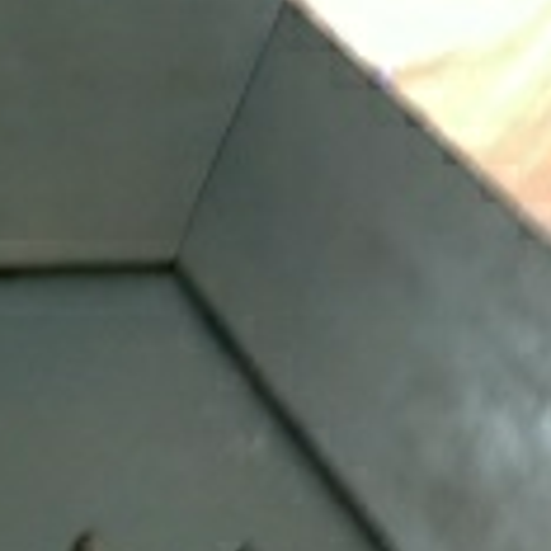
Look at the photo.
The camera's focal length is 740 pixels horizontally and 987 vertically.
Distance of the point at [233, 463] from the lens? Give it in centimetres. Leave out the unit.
44

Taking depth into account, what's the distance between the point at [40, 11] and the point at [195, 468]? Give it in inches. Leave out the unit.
9

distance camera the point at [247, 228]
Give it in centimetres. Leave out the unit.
55

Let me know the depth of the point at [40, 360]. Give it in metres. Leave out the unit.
0.43

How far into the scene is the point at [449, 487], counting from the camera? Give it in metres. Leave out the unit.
0.45

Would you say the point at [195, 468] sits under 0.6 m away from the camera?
Yep

